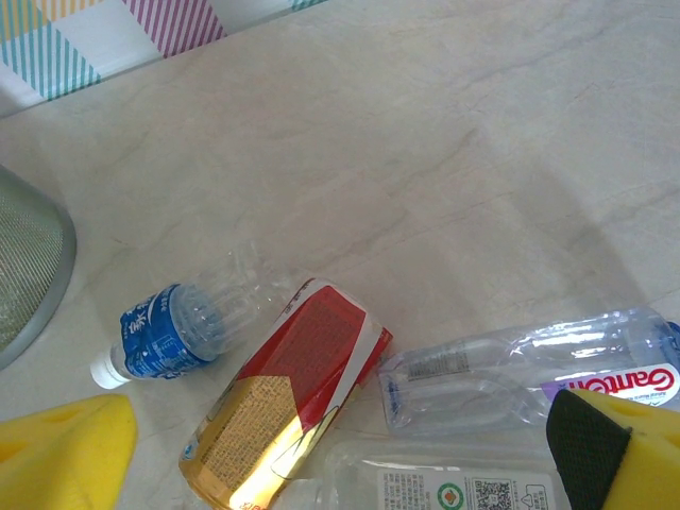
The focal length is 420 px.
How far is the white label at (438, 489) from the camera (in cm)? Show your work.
Physical size ~ 8.3 cm
Edge pixels: (378, 489), (551, 489)
Size in the image = 551 - 378 = 173 px
Depth = focal length * physical size / size in the image = 420 * 8.3 / 173 = 20.2 cm
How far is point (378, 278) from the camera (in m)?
0.320
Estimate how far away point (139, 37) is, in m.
0.504
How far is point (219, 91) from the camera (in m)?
0.465
